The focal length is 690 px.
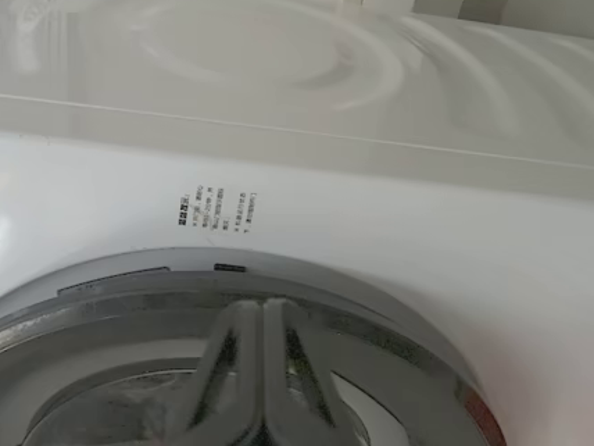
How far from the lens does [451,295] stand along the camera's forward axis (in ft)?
1.522

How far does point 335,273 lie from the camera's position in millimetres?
438

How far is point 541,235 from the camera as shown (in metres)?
0.448

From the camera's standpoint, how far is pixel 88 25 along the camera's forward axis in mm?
571

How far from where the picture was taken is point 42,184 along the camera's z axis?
399mm

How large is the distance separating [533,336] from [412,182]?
156 mm

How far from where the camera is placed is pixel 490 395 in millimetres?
514

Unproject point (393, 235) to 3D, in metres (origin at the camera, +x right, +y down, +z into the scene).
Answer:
(0.059, 0.008, 0.438)

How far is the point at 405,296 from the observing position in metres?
0.462

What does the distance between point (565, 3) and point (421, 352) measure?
74.2 cm

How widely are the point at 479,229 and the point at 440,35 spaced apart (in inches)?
15.60

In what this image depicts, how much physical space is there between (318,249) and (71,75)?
0.208 m

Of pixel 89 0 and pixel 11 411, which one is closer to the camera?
pixel 11 411

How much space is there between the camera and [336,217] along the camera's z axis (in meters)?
0.427

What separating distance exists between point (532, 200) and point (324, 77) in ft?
0.680

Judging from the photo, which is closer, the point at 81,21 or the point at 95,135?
the point at 95,135

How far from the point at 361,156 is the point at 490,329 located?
15.5 cm

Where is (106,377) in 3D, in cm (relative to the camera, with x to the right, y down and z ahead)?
(-13.4, 10.7, 46.2)

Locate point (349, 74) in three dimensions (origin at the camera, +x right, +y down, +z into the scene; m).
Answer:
(0.040, -0.123, 0.583)

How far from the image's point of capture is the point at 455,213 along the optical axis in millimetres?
433

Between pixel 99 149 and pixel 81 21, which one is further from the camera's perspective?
pixel 81 21
